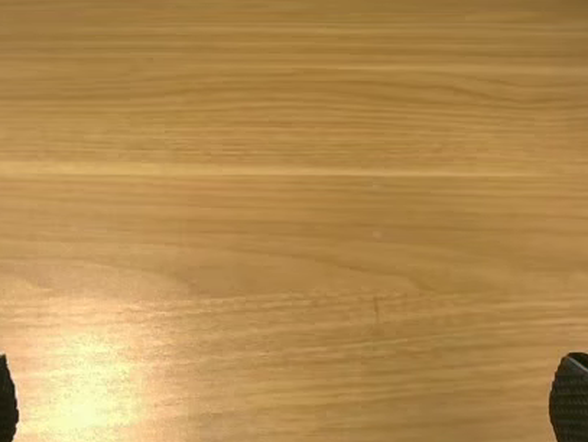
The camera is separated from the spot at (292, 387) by 224mm.
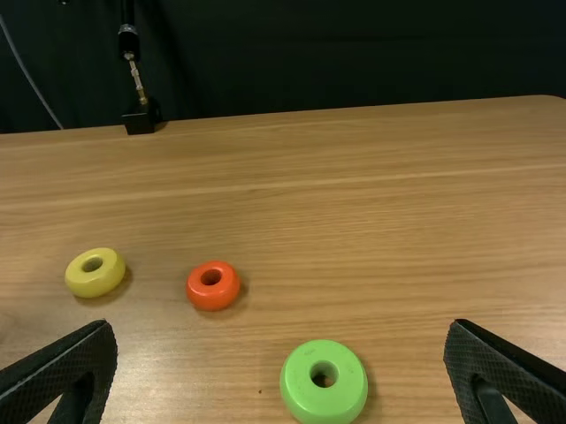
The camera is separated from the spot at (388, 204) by 371mm.
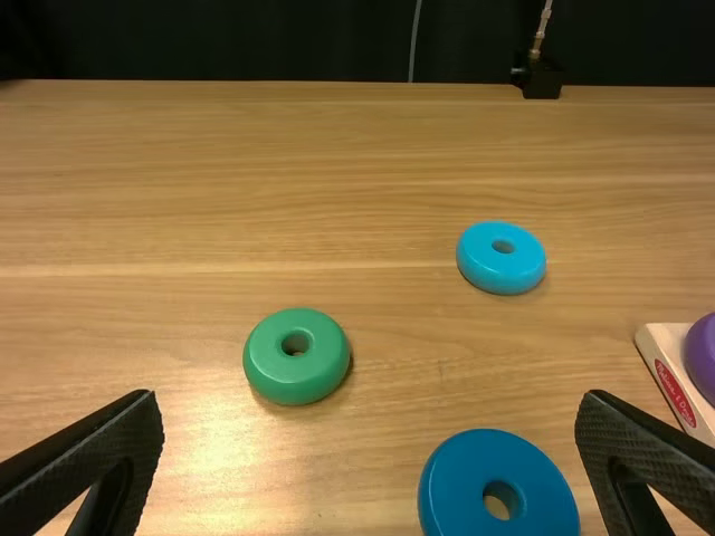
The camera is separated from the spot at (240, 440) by 216mm.
